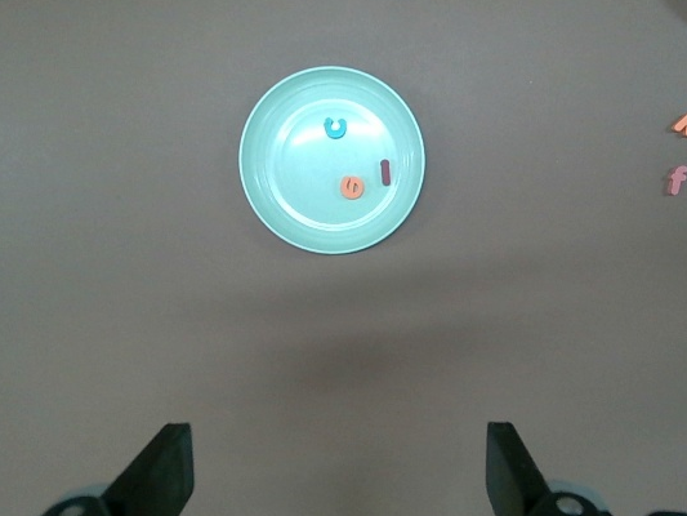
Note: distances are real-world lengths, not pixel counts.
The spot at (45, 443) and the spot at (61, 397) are 6.2 cm apart.
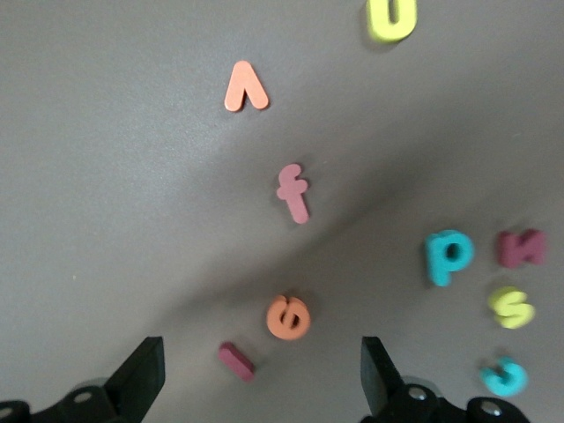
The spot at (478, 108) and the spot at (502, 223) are 7.1 cm apart.
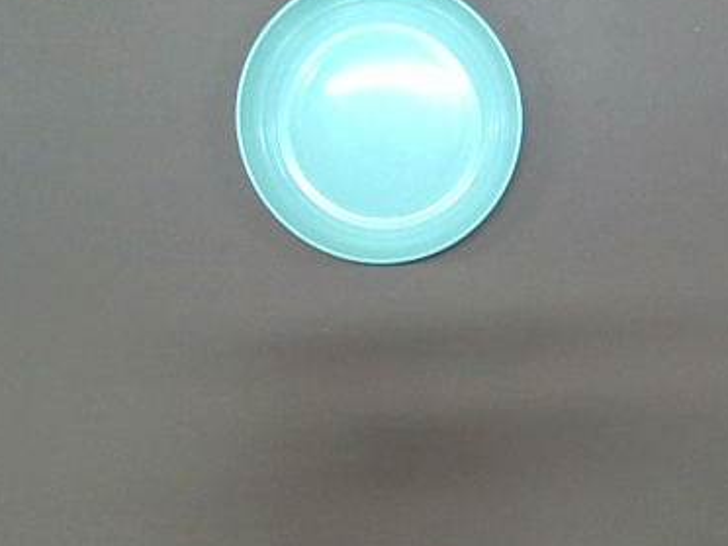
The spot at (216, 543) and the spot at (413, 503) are 16.1 cm apart.
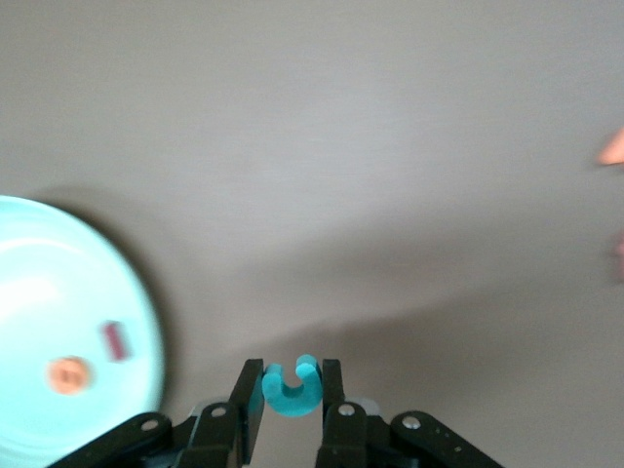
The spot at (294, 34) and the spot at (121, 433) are 22.0 cm apart.
